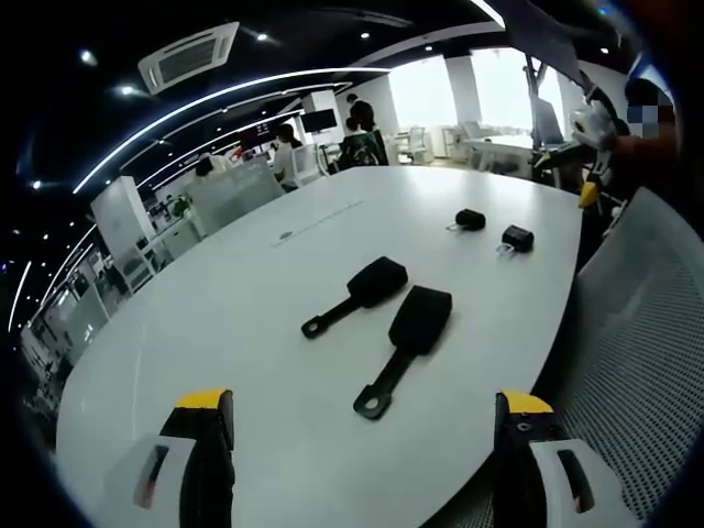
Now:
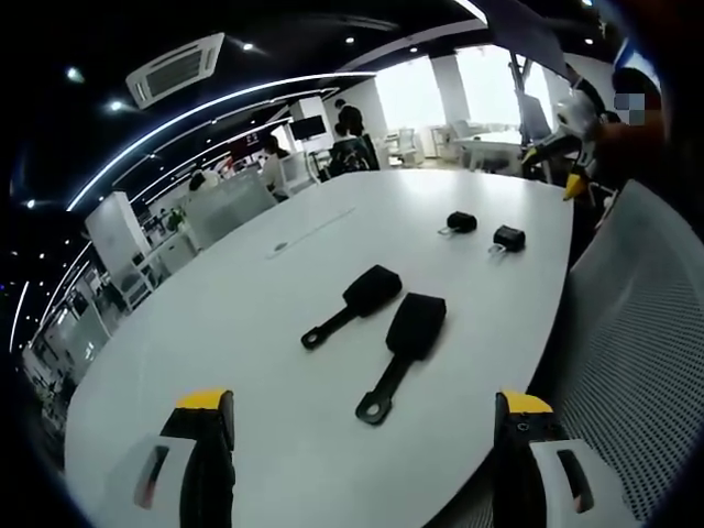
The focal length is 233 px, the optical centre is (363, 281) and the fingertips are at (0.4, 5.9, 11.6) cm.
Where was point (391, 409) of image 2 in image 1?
[390, 404]
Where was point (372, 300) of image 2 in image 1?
[377, 292]
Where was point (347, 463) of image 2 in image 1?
[342, 459]
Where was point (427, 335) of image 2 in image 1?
[431, 330]
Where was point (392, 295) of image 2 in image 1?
[397, 287]
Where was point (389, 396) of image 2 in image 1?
[390, 390]
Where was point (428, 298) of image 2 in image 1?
[434, 292]
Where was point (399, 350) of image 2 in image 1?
[402, 343]
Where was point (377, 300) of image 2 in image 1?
[382, 292]
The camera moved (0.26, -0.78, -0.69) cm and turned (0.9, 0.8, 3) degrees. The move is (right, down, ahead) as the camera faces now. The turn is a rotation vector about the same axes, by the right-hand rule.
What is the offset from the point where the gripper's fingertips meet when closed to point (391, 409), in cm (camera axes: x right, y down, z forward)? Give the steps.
Match in image 1: (390, 404)
Lens distortion: too large to triangulate
Depth ≈ 20.1 cm
Right of the camera ≈ 2.6 cm
Down from the camera ≈ 12.5 cm
Offset = (right, down, depth) - fingertips = (2.6, 12.5, 20.1) - (0.4, 5.9, 11.6) = (2.2, 6.6, 8.5) cm
Between the fingers? no
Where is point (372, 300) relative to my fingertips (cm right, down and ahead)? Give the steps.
Match in image 1: (377, 292)
Lens distortion: small
Without the rotation = (377, 292) rotated by (-0.9, -0.8, -3) degrees = (374, 295)
Disparity in y = 295 - 300 = -5 px, too small to triangulate
Depth ≈ 30.3 cm
Right of the camera = (x - centre x) * depth / focal length = (372 - 363) * 30.3 / 233 = 1.2 cm
Down from the camera = (y - centre y) * depth / focal length = (300 - 281) * 30.3 / 233 = 2.5 cm
Offset = (right, down, depth) - fingertips = (1.2, 2.5, 30.3) - (0.4, 5.9, 11.6) = (0.8, -3.4, 18.7) cm
Between the fingers? no
